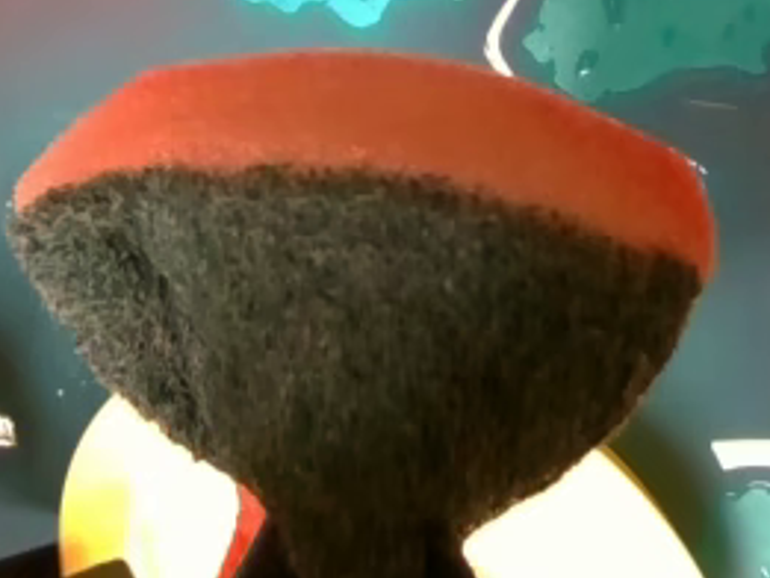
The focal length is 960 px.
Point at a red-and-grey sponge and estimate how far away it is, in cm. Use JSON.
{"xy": [370, 255], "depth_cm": 7.2}
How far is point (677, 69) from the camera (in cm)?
19.4
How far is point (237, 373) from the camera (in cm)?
7.7
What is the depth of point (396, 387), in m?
0.074
